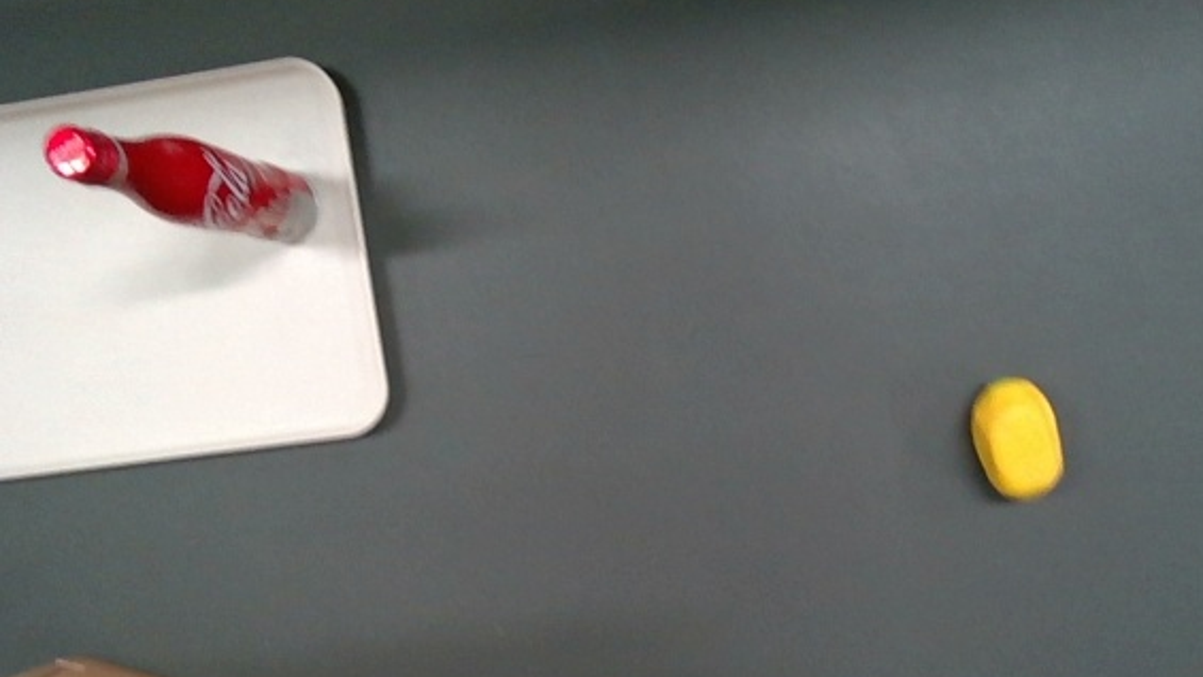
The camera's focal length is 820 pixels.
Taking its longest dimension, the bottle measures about 17.2 centimeters.
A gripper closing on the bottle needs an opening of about 4.8 centimeters.
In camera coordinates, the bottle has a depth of 47.2 centimeters.
